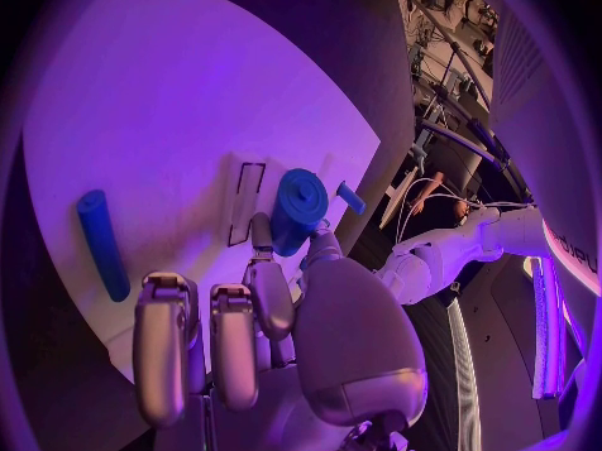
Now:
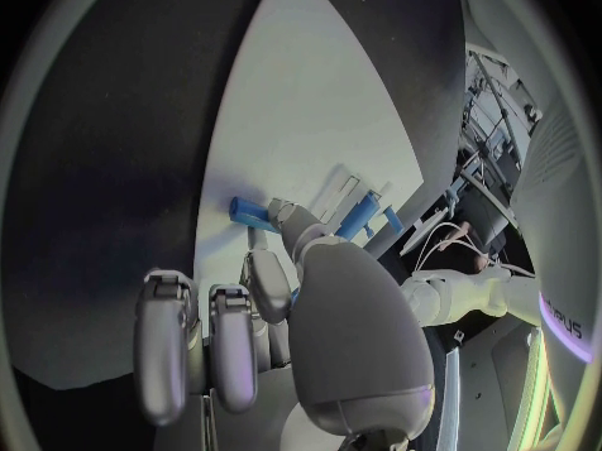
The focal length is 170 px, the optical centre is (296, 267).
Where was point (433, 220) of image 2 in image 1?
[405, 183]
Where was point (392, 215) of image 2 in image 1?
[349, 193]
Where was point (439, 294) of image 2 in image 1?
[427, 262]
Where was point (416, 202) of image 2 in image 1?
[380, 170]
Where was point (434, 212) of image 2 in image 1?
[404, 175]
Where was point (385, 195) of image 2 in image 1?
[328, 170]
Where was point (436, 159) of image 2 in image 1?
[390, 112]
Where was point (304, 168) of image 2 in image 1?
[169, 190]
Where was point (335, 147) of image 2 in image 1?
[205, 138]
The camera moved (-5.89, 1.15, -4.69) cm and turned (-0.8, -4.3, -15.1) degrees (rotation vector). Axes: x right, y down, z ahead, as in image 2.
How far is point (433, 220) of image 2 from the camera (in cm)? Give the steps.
Same point in image 1: (405, 183)
Lens distortion: too large to triangulate
Depth by eye ≈ 130.3 cm
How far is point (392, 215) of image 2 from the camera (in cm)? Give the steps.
Same point in image 1: (349, 193)
Lens distortion: too large to triangulate
Depth by eye ≈ 25.8 cm
